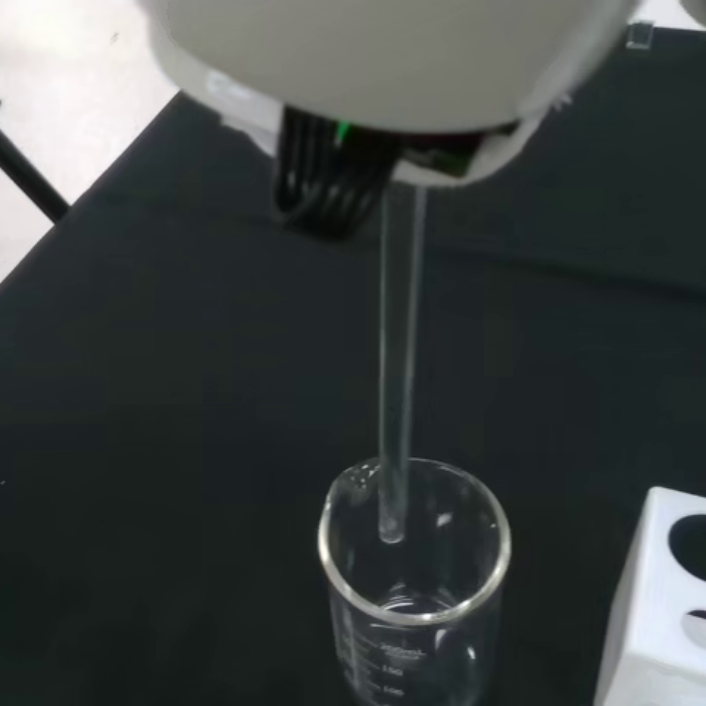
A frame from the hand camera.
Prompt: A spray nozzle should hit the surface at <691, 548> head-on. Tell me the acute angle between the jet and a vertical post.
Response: roughly 3 degrees

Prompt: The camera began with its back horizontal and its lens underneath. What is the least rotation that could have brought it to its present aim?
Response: roughly 45 degrees

